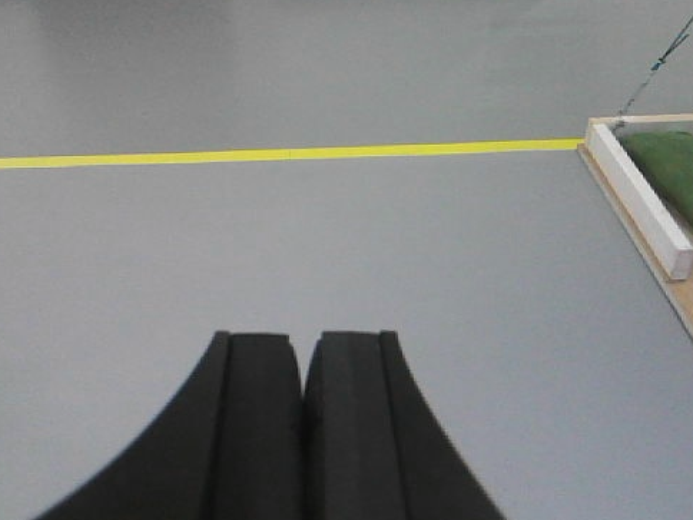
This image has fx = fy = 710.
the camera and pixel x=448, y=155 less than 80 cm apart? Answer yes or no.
no
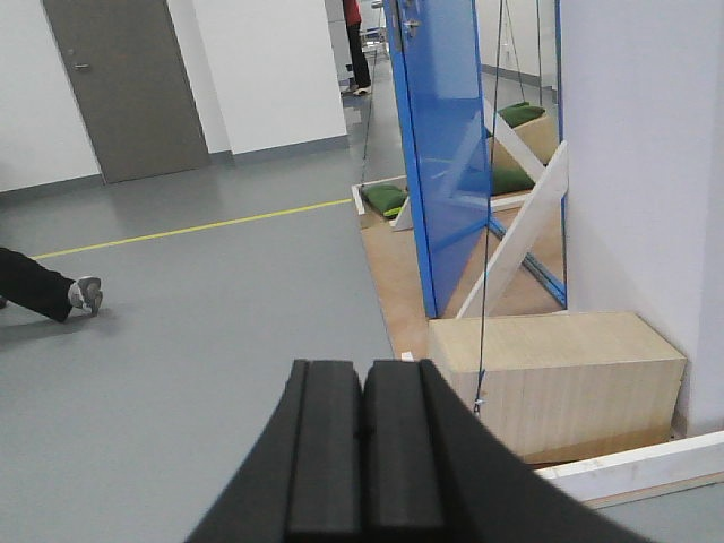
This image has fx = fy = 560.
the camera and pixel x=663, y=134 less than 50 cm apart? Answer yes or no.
no
